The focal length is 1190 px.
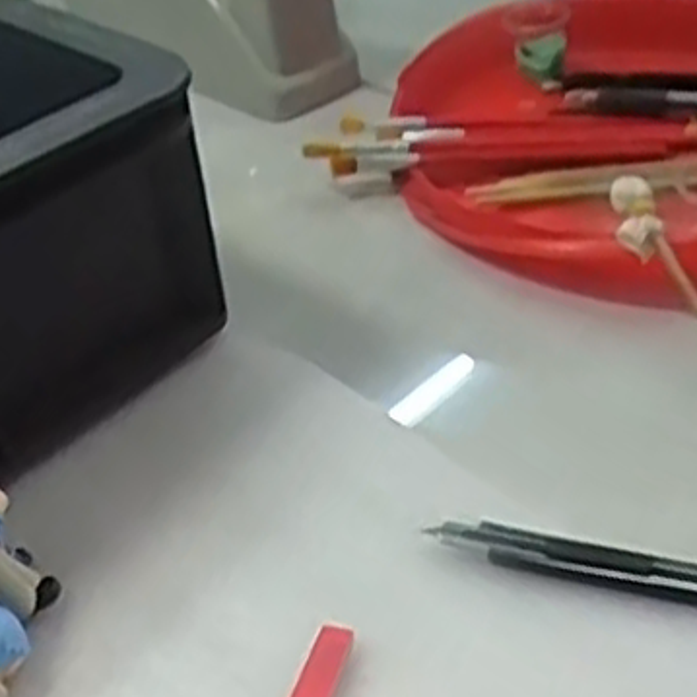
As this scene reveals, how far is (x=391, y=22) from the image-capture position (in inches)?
42.42

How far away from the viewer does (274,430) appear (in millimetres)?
463

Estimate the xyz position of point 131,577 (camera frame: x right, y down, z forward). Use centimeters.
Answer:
(-7.6, 8.0, 41.6)

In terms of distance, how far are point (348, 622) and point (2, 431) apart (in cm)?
15.1

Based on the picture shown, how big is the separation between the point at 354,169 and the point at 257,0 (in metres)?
0.129

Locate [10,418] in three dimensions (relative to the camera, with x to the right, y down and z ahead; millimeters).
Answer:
(-124, 26, 447)

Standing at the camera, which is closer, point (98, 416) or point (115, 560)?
point (115, 560)

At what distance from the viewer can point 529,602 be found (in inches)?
15.28

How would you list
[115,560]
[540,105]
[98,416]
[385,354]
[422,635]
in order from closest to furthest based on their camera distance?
1. [422,635]
2. [115,560]
3. [98,416]
4. [385,354]
5. [540,105]

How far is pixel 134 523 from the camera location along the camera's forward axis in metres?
0.436

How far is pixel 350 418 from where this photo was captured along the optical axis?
1.516 ft

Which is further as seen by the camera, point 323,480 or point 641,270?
point 641,270

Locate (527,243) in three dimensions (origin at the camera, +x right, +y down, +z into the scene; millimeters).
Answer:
(82, -48, 552)

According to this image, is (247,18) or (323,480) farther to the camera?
(247,18)

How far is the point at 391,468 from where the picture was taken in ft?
1.447

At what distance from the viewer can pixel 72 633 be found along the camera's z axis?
39.7cm

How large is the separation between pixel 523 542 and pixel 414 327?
0.544 ft

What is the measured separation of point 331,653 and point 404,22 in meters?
0.790

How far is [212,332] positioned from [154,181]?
0.245ft

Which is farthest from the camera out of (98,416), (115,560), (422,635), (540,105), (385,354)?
(540,105)

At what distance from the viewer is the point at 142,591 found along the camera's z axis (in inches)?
16.17

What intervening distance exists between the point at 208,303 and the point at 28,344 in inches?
3.65

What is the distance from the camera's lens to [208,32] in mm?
729
